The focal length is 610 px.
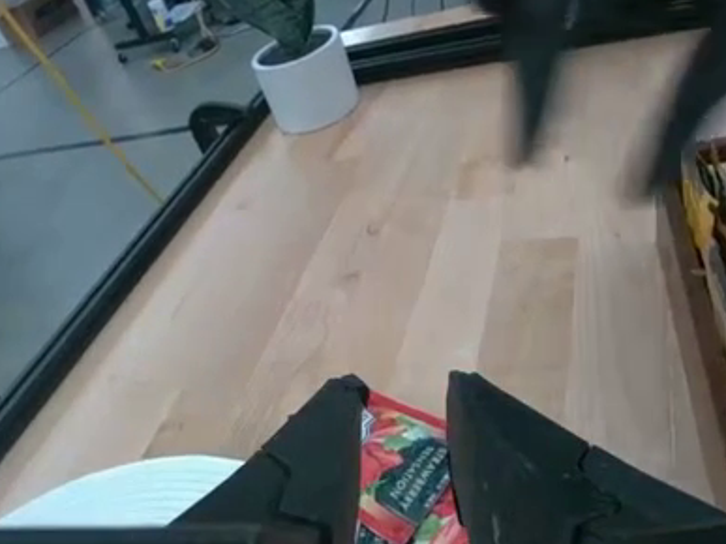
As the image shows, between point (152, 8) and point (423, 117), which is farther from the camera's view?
point (152, 8)

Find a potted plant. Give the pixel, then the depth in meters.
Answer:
(297, 70), 0.587 meters

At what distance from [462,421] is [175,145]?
128.59 inches

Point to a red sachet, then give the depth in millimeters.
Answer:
(406, 490), 279 millimeters

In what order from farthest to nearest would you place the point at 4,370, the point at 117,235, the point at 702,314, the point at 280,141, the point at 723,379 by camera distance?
the point at 117,235
the point at 4,370
the point at 280,141
the point at 702,314
the point at 723,379

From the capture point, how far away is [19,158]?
12.189ft

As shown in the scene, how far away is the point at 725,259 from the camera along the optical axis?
0.813ft

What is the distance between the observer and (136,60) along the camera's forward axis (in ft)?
15.050

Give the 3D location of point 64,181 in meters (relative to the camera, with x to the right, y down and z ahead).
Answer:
(-1.611, -0.491, 3.214)

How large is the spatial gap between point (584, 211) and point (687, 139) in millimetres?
271

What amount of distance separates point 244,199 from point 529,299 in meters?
0.298

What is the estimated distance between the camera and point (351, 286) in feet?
1.382

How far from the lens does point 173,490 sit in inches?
12.88

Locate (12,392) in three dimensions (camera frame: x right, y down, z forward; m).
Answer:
(-0.247, 0.085, 0.414)

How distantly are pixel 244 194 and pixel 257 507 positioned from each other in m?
0.528

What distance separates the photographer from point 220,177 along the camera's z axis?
61.1 cm

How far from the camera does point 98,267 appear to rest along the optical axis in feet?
7.838

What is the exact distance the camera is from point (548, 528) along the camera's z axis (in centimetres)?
6.5

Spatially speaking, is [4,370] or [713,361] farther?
[4,370]
